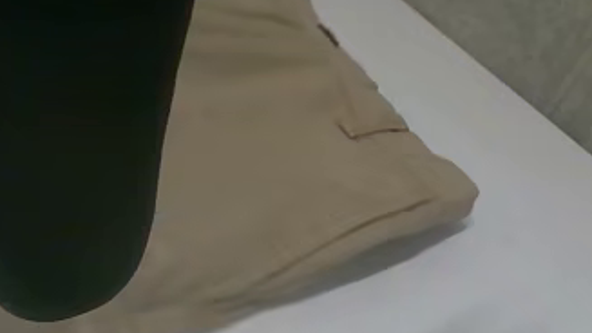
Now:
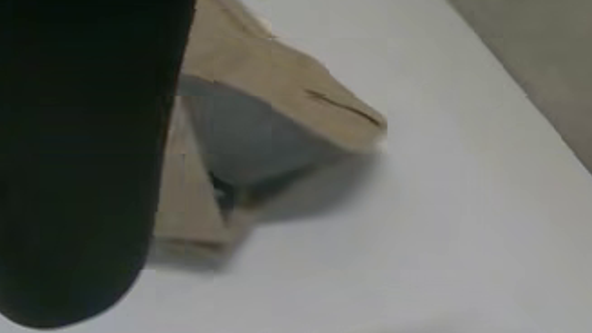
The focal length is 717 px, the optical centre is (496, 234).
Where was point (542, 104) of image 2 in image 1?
[460, 39]
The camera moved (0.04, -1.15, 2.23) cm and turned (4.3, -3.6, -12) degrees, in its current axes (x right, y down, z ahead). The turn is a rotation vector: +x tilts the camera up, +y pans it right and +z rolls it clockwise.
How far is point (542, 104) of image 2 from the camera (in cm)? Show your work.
Match in image 1: (460, 39)
Lens distortion: small
With the camera's turn undone = (460, 39) rotated by (-4.3, 3.6, 12) degrees = (540, 97)
Shift in y = 97 - 104 = -7 px, too small to triangulate
Estimated depth ≈ 77.1 cm
